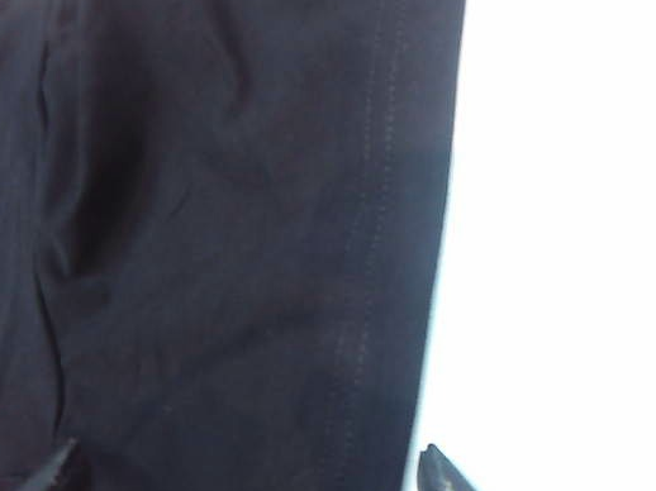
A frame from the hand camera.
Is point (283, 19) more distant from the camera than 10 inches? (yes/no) no
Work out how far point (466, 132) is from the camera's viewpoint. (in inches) 4.6 inches
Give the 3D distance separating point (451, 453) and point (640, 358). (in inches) 1.5 inches
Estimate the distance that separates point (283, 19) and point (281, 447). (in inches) 4.4 inches
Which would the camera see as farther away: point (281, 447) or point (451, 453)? point (281, 447)
